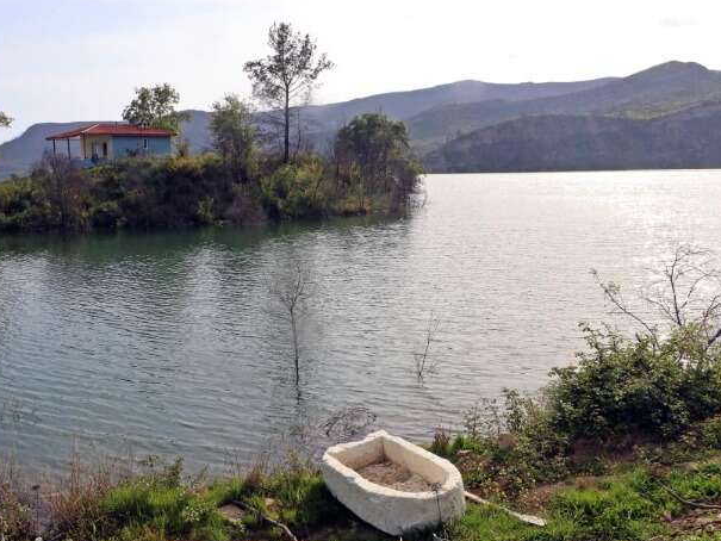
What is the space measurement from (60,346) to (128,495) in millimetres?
13438

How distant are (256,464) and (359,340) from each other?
969 cm

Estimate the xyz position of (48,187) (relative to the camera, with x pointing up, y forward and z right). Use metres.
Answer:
(7.36, 59.35, -27.75)

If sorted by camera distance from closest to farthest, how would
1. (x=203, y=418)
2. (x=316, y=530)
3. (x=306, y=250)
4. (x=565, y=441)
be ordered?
1. (x=316, y=530)
2. (x=565, y=441)
3. (x=203, y=418)
4. (x=306, y=250)

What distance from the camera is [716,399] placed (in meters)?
10.6

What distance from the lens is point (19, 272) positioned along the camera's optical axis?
3727 centimetres

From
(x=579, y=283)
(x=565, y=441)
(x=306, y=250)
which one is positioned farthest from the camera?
(x=306, y=250)

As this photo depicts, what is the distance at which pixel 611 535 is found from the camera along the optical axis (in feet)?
24.7

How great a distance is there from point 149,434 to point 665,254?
97.1 ft

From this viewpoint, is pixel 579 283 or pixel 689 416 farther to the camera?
pixel 579 283

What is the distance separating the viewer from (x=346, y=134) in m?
78.0

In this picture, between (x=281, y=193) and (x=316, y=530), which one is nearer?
(x=316, y=530)

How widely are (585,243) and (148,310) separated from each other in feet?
86.0

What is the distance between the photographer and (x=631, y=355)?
11376mm

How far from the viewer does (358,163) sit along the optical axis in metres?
75.5

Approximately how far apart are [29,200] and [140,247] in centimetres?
1992

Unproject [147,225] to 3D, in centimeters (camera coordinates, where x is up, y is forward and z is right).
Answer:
(401, 6022, -1913)

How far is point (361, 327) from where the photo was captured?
885 inches

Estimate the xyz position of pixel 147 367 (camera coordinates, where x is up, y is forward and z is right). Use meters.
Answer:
(-2.74, 18.97, -6.02)

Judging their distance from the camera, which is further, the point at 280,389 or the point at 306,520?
the point at 280,389

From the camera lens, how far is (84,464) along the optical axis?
1283 cm

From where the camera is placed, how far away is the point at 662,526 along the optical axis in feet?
24.5

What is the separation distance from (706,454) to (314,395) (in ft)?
30.1
